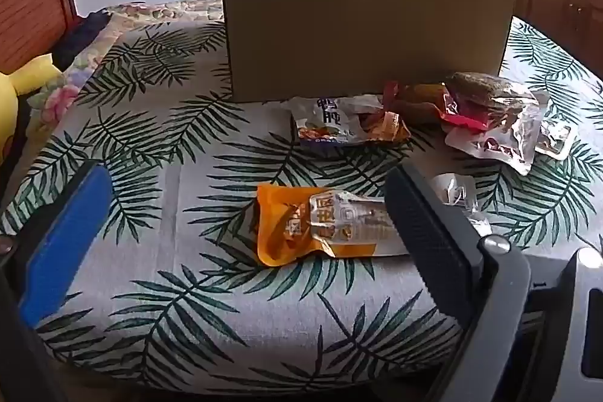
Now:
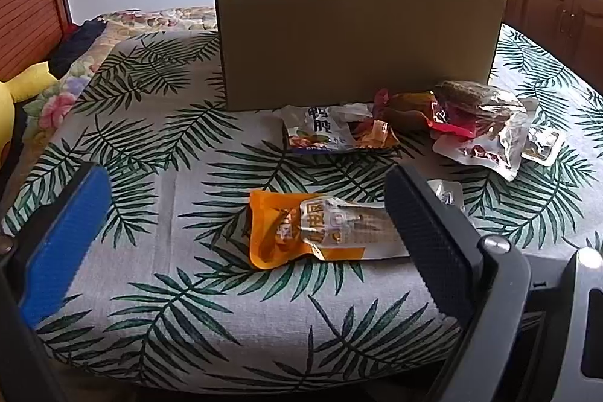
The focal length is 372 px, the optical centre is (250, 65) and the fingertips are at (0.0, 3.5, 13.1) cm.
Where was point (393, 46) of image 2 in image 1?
[403, 36]
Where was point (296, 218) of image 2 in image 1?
[306, 213]
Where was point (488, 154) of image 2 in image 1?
[501, 147]
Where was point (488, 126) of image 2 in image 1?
[500, 119]
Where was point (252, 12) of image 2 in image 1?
[259, 1]
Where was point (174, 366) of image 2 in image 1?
[178, 367]
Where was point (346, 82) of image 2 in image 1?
[355, 74]
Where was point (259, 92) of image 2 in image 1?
[267, 82]
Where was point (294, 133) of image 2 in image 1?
[303, 124]
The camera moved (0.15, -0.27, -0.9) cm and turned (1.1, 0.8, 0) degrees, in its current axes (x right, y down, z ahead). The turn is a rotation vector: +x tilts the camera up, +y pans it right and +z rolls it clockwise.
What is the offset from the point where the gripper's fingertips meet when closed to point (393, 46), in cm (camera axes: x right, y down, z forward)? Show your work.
In image 1: (403, 36)
Lens distortion: small
With the camera's turn undone = (403, 36) rotated by (-1.1, -0.8, 0) degrees = (397, 43)
Parallax in x = 397 - 393 = 4 px, too small to triangulate
Depth by eye ~ 34.5 cm
Right of the camera ~ 14.0 cm
Down from the camera ~ -1.8 cm
Offset = (right, down, depth) - fingertips = (14.0, -1.8, 34.5) - (0.0, 3.5, 13.1) = (14.0, -5.3, 21.4) cm
Is that point where the fingertips would close? no
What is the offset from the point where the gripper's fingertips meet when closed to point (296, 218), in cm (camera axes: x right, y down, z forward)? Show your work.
In image 1: (306, 213)
Lens distortion: small
With the camera's turn undone = (306, 213) rotated by (-1.1, -0.8, 0) degrees = (301, 221)
Parallax in x = 301 - 296 = 5 px, too small to triangulate
Depth by eye ~ 22.3 cm
Right of the camera ~ 3.0 cm
Down from the camera ~ 9.8 cm
Offset = (right, down, depth) - fingertips = (3.0, 9.8, 22.3) - (0.0, 3.5, 13.1) = (3.0, 6.3, 9.2) cm
Is that point where the fingertips would close? no
